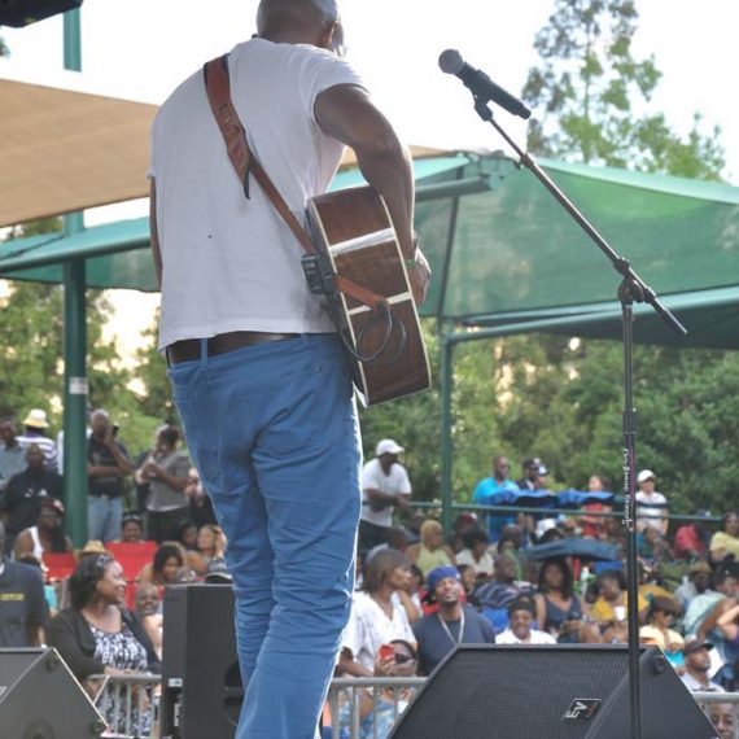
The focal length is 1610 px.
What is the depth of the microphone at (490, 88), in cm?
389.8
